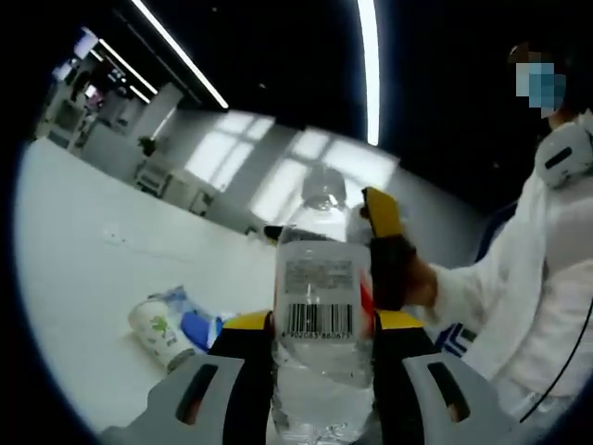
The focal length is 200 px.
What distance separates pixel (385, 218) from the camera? 13.5 cm
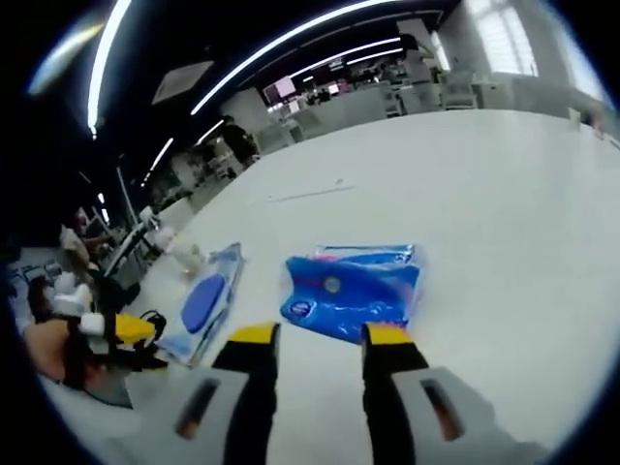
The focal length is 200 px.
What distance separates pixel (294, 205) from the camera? 41.2 cm
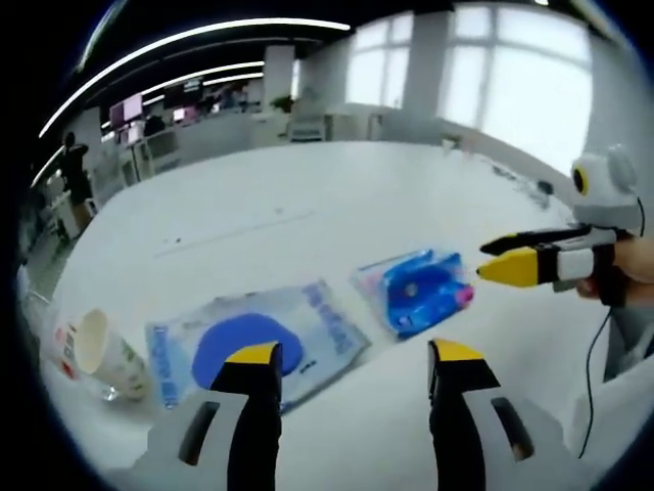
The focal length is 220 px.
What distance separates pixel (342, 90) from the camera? 336.6 cm
